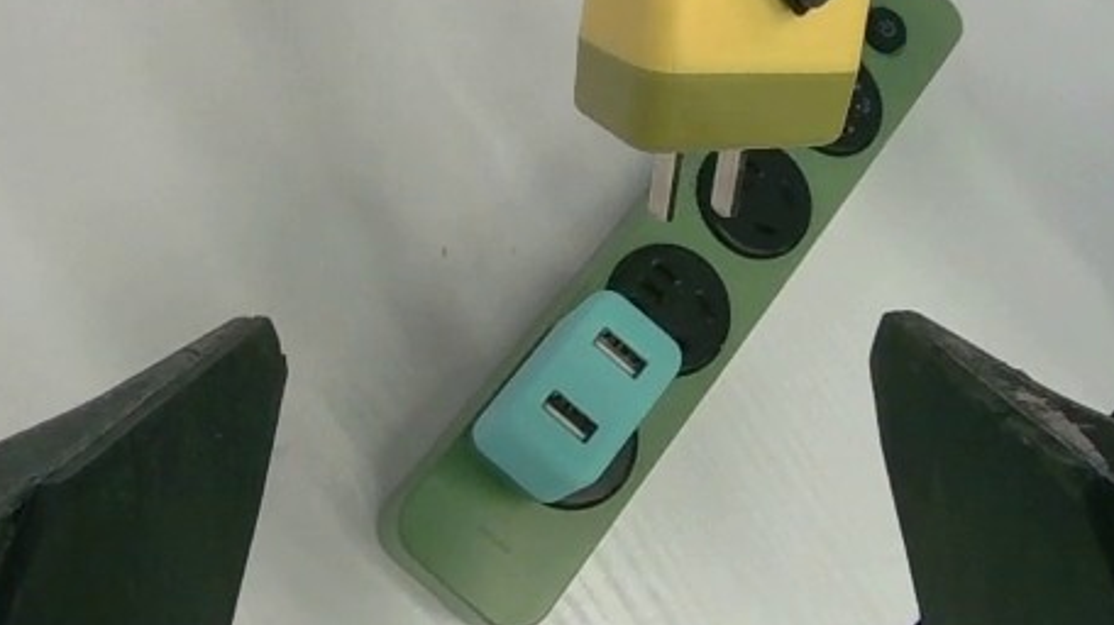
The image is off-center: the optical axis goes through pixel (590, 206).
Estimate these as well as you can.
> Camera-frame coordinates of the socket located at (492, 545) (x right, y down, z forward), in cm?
(-2.4, 8.2, 25.5)
